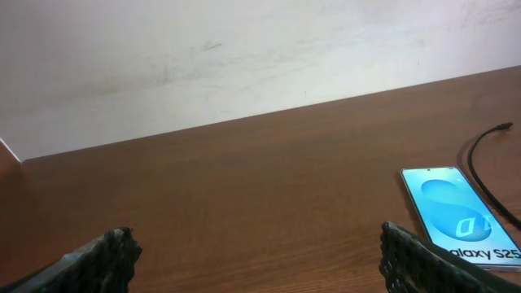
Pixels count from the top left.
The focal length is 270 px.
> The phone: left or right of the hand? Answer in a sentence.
Horizontally, the phone is offset from the gripper to the right.
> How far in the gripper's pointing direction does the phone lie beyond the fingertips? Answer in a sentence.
Counting only the direction the gripper points, the phone is ahead of the jaw tips by 13.2 cm.
